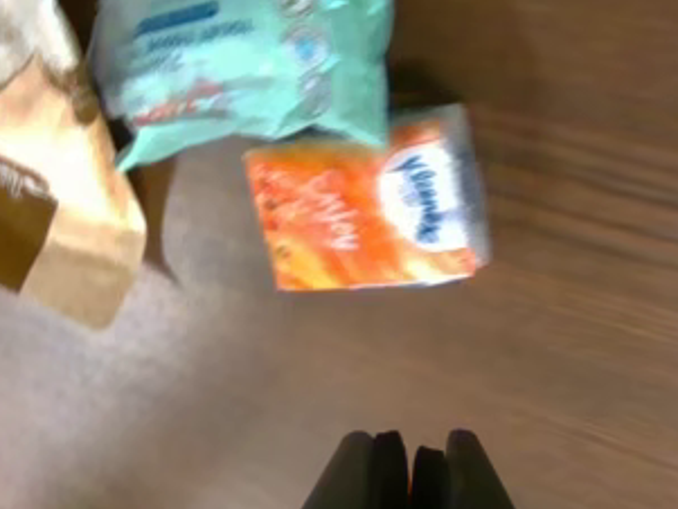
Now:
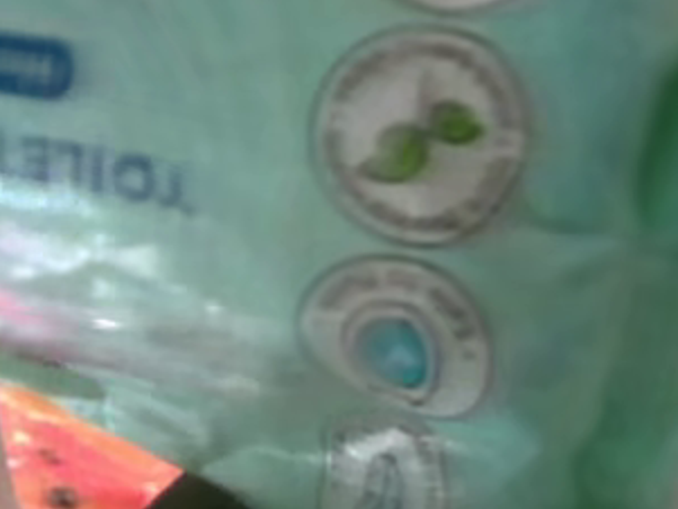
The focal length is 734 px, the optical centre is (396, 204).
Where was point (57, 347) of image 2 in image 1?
[212, 91]
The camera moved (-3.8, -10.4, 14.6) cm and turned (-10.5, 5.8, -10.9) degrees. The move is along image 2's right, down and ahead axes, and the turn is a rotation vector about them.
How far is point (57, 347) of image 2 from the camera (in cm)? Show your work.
Match in image 1: (212, 91)
Lens distortion: small
Without the rotation = (212, 91) rotated by (10.5, -5.8, 10.9) degrees = (160, -101)
Parallax in y = -101 - 347 = -448 px
Pixels from centre = -101 - 204 = -305 px
Depth = (focal length * move down - pixels from centre * move ahead) / parallax = (734 * (-10.4) - (-305) * 14.6) / (-448) = (-7633.6 - (-4453)) / (-448) = -3180.6 / (-448) = 7.1 cm
